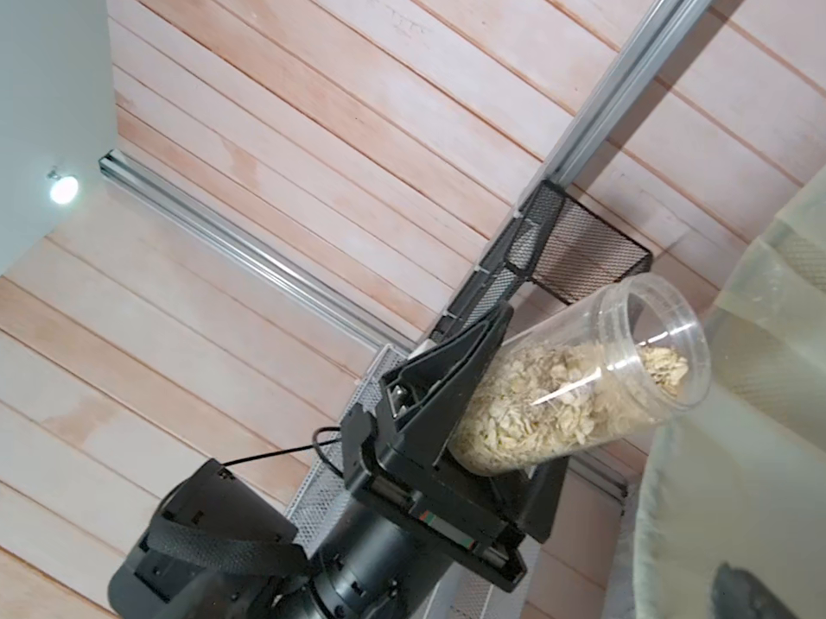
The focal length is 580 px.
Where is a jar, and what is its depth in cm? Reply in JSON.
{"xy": [600, 371], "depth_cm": 21.6}
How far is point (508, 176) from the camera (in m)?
0.642
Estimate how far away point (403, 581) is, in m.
0.260
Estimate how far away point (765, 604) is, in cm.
8.2
